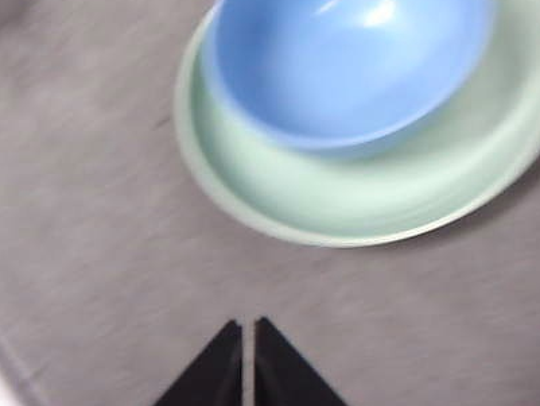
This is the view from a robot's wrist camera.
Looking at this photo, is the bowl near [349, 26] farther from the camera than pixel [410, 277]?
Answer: Yes
